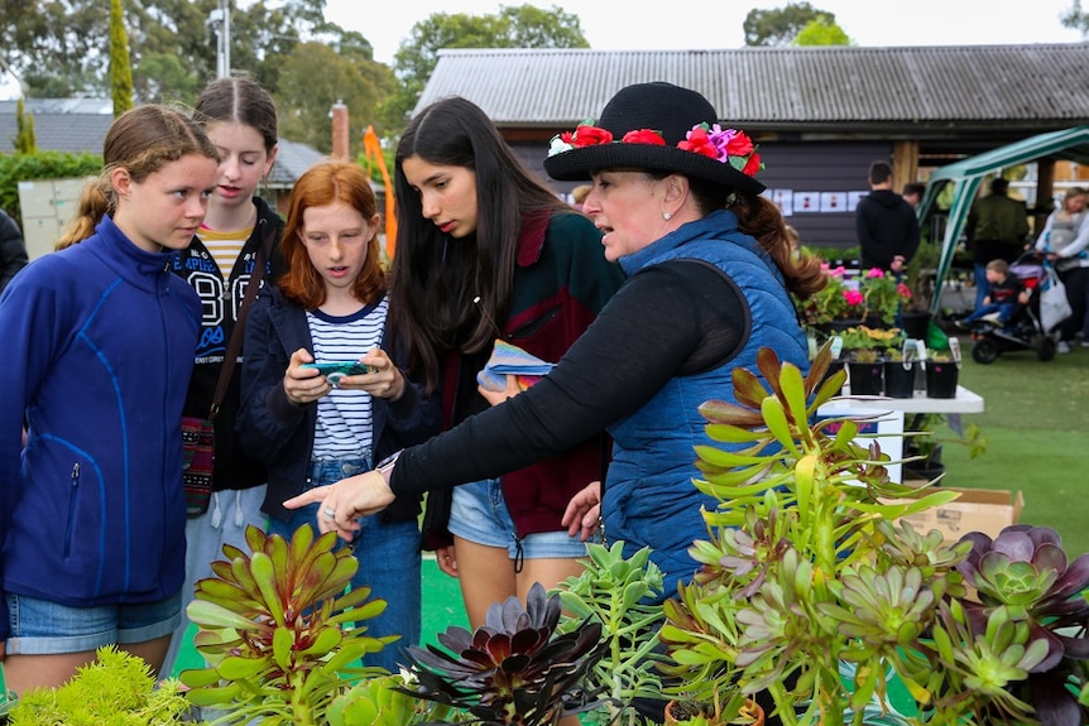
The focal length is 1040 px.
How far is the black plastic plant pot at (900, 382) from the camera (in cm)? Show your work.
Edges: (900, 361), (900, 398)
Actual size ≈ 18.2 cm
Size in pixels = 398 − 361 = 37 px
Distance = focal length × actual size ÷ size in pixels = 1040 × 18.2 ÷ 37 = 511.6 cm
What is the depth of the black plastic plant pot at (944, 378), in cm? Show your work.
Edges: (942, 361), (942, 399)
Actual size ≈ 18.2 cm
Size in pixels = 399 − 361 = 38 px
Distance = focal length × actual size ÷ size in pixels = 1040 × 18.2 ÷ 38 = 498.1 cm
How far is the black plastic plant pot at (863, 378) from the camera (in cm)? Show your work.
Edges: (849, 378), (882, 378)
Actual size ≈ 16.4 cm
Size in pixels = 882 − 849 = 33 px
Distance = focal length × actual size ÷ size in pixels = 1040 × 16.4 ÷ 33 = 516.8 cm
